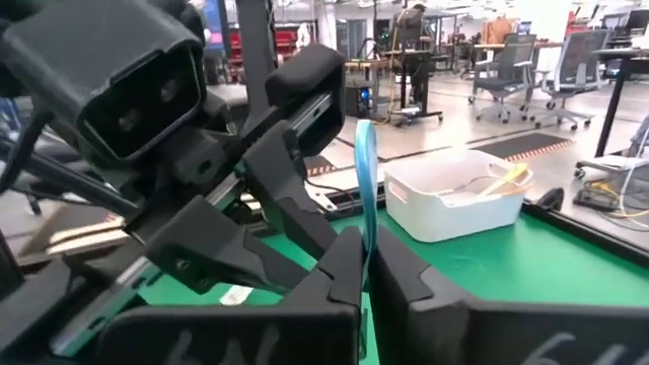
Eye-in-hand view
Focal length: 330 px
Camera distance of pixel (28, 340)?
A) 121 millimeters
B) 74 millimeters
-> A
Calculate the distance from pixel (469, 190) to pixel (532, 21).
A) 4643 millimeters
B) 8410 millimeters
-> A
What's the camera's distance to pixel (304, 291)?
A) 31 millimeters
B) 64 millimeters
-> B
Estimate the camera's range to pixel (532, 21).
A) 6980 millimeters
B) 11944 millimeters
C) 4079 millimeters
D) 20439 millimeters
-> C
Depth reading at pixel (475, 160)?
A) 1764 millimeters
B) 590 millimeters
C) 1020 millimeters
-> B
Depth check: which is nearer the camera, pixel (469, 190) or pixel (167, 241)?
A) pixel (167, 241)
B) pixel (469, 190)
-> A
